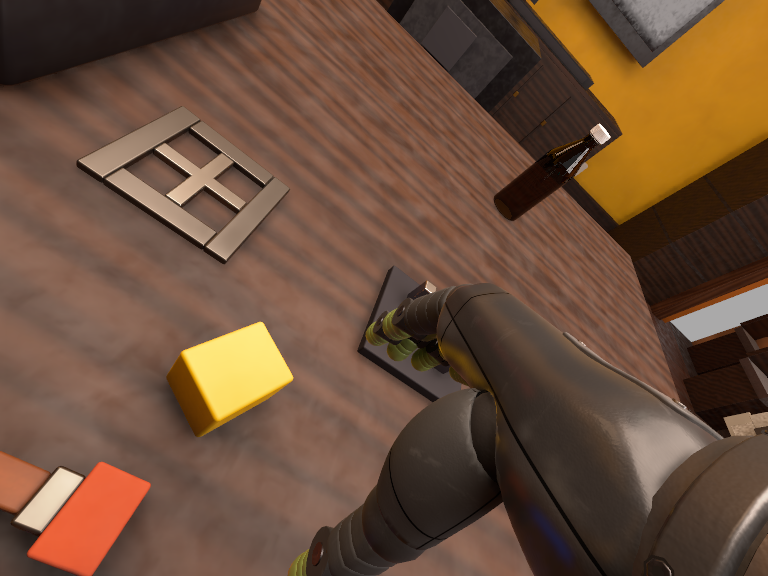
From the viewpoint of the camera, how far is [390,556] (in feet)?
0.350

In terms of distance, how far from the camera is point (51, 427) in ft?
0.716

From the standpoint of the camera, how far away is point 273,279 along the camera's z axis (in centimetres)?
36.0

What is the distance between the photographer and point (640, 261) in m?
3.485

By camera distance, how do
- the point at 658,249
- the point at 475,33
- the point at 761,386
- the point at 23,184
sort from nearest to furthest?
1. the point at 23,184
2. the point at 475,33
3. the point at 761,386
4. the point at 658,249

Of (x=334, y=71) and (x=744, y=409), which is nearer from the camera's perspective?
(x=334, y=71)

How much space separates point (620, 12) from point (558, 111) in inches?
29.94

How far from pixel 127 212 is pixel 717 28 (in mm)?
4253

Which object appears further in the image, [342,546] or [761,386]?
[761,386]

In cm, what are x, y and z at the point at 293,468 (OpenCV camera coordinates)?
(-6.9, 13.8, 28.7)

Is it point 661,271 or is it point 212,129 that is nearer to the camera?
point 212,129

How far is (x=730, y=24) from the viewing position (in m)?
2.853

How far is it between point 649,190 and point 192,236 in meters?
4.594

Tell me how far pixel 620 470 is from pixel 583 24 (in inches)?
159.13

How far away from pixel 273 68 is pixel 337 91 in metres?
0.113

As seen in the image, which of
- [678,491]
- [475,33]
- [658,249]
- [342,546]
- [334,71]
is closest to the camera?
[678,491]

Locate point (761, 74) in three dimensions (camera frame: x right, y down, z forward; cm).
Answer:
(301.6, -170.6, 299.9)

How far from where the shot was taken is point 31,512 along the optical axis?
0.591 ft

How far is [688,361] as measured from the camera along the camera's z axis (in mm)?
3648

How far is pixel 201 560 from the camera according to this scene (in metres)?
0.229

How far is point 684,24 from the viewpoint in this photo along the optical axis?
9.057 ft

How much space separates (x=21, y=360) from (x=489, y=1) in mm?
2242

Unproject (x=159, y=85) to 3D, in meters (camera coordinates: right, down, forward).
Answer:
(-0.235, -0.212, 0.392)
